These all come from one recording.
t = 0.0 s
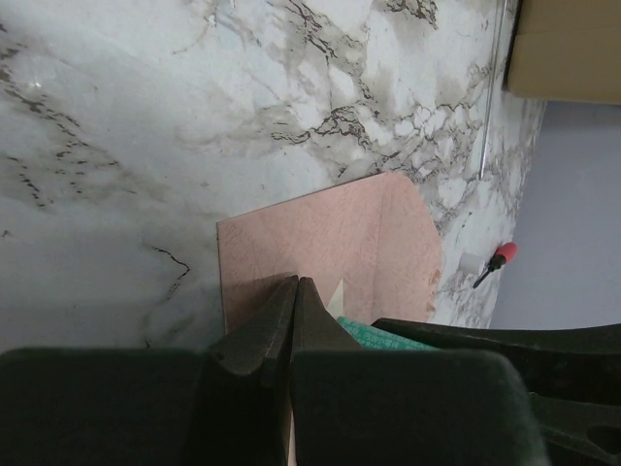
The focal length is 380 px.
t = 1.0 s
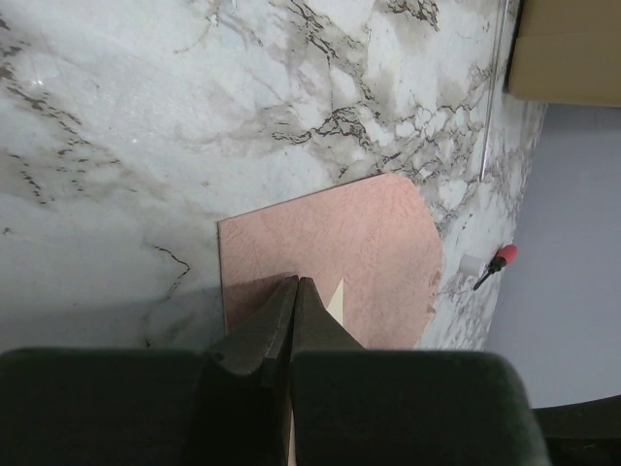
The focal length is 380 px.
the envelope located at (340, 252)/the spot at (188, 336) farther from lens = envelope located at (340, 252)
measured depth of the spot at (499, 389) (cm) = 3.2
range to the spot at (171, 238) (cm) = 10.4
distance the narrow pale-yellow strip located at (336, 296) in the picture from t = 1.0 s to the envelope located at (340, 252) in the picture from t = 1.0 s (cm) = 2.3
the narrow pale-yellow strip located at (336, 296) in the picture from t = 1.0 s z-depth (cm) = 18.6
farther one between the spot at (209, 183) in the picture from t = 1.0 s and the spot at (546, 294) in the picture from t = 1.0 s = spot at (546, 294) in the picture from t = 1.0 s
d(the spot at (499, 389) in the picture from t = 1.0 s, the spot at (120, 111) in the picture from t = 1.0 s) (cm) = 9.0
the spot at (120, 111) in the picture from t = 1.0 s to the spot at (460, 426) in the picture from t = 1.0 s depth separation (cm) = 5.5
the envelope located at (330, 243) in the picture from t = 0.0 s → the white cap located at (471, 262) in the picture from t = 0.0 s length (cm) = 26.7
